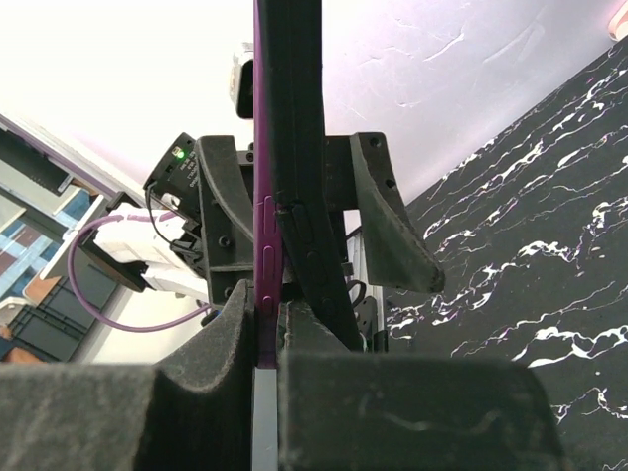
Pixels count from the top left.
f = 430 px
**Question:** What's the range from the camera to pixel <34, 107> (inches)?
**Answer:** 27.8 in

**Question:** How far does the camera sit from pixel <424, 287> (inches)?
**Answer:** 9.0 in

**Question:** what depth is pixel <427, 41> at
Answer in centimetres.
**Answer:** 61.0 cm

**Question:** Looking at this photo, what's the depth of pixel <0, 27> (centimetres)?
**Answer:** 62.8 cm

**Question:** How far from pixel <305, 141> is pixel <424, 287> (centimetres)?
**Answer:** 14.8 cm

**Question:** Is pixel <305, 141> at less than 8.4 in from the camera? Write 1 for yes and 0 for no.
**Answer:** 1

